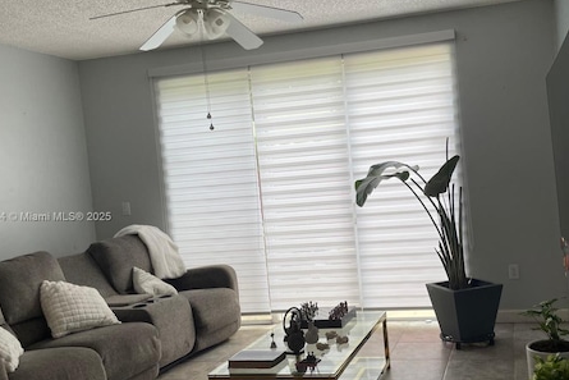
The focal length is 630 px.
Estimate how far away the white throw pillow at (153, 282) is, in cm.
479.3
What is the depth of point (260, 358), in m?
3.12
